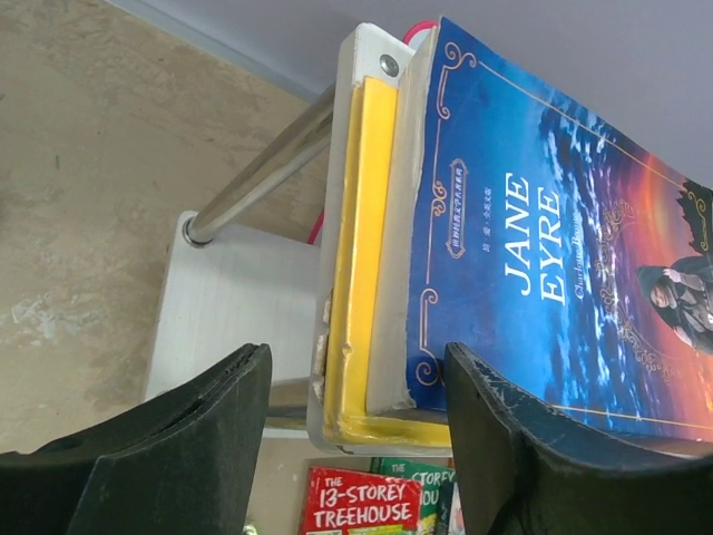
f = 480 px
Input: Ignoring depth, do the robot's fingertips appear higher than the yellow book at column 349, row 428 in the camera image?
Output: yes
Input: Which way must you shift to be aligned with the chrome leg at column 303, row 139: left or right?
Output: left
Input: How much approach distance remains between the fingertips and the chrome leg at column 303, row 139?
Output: 170 mm
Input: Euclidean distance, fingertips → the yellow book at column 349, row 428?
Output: 28 mm
